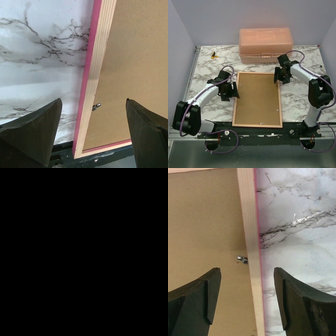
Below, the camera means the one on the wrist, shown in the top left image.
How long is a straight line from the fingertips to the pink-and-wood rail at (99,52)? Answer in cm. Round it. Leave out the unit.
5
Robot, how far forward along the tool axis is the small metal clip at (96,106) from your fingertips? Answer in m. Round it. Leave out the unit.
0.03
